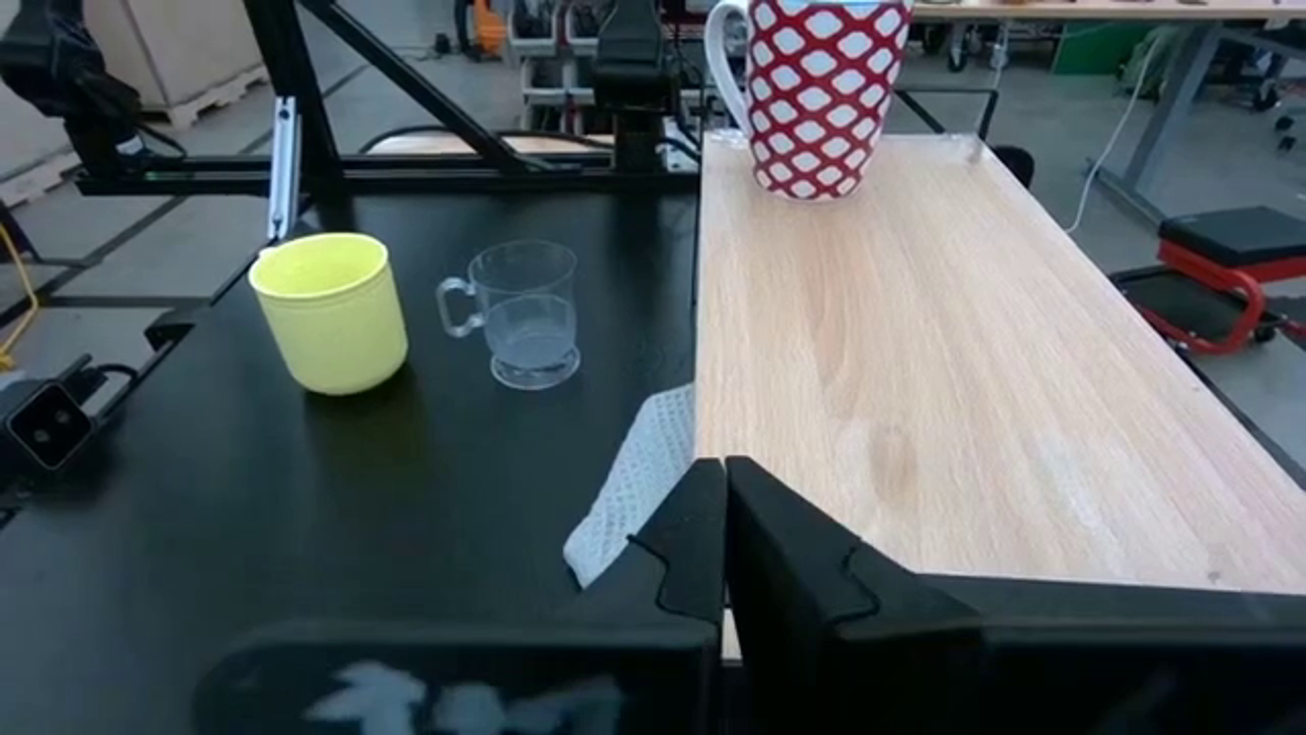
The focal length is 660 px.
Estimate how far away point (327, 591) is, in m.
0.347
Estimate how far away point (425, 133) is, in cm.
85.3
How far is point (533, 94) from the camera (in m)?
2.119
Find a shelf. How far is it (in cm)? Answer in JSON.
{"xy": [921, 368], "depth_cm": 26.3}
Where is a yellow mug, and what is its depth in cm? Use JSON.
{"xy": [333, 307], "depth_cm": 42.0}
